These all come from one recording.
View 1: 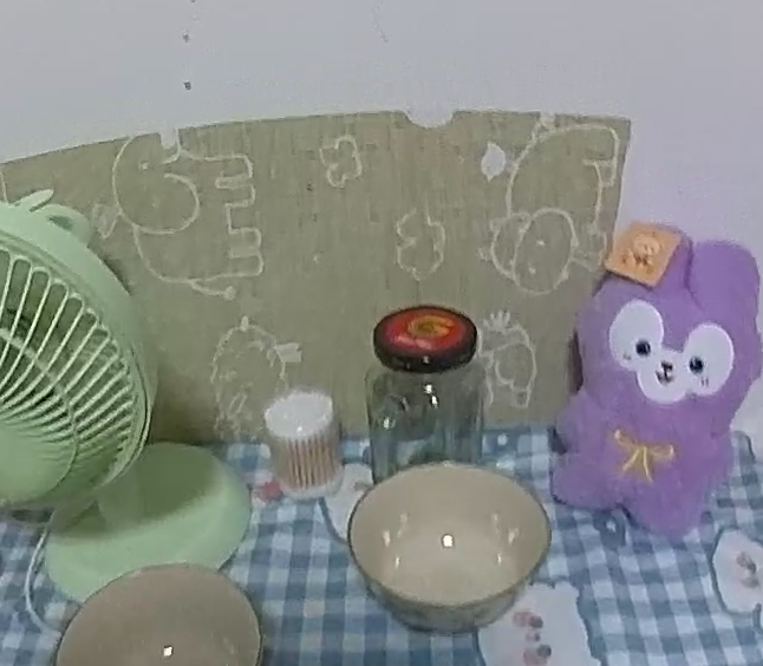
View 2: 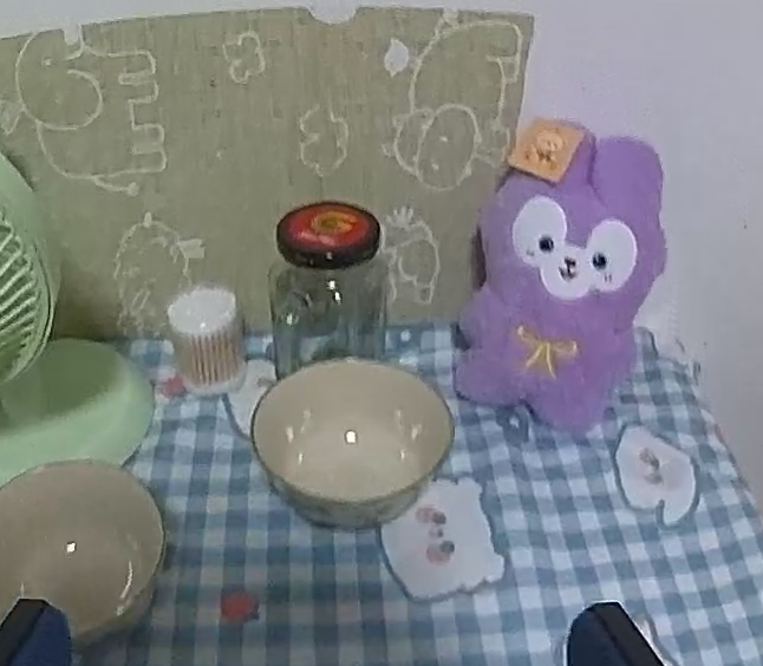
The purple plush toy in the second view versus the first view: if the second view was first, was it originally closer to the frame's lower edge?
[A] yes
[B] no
B
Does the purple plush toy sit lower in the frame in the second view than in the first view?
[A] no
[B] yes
A
